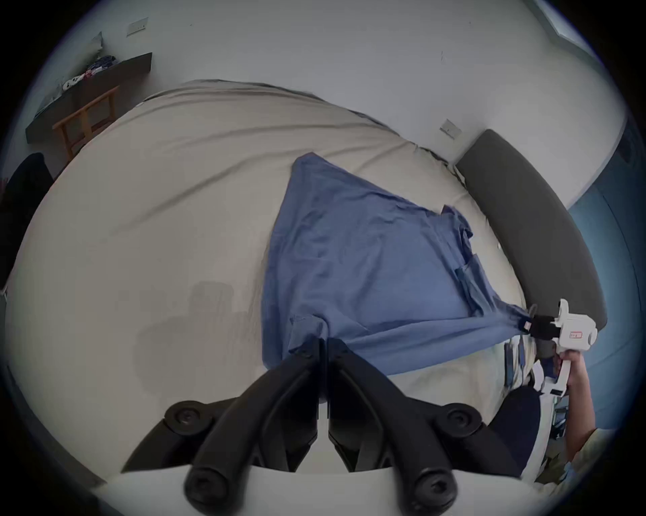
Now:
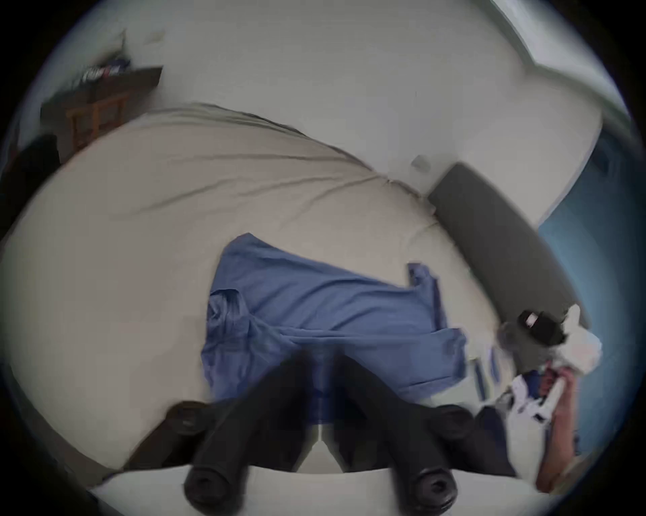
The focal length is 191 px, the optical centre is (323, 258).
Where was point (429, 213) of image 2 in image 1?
[460, 183]
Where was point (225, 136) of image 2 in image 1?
[239, 108]
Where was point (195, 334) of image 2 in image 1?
[255, 367]
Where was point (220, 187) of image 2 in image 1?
[247, 168]
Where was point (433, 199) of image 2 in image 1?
[462, 168]
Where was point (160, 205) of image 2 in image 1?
[176, 202]
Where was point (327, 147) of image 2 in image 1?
[350, 113]
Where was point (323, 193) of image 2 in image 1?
[361, 166]
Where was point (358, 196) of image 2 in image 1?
[395, 167]
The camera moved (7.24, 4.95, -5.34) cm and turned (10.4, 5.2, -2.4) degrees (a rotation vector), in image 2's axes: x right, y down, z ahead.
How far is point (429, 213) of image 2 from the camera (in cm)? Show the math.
In image 1: (460, 183)
Lens distortion: too large to triangulate
Depth by eye ≈ 129.2 cm
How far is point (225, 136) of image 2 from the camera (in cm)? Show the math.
In image 1: (239, 108)
Lens distortion: too large to triangulate
Depth by eye ≈ 58.9 cm
